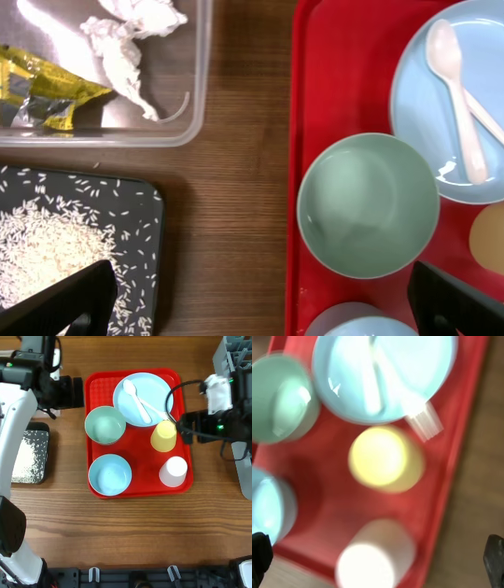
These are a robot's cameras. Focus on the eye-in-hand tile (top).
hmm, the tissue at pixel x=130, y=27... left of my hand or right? left
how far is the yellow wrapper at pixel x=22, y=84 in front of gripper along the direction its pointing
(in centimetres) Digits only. 16.8
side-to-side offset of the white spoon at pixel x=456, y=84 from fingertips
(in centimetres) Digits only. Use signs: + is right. 17.8
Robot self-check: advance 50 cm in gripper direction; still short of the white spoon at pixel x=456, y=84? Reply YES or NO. NO.
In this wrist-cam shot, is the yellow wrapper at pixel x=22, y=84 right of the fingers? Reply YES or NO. NO.
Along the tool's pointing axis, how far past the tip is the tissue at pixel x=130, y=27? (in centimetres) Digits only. 19.8
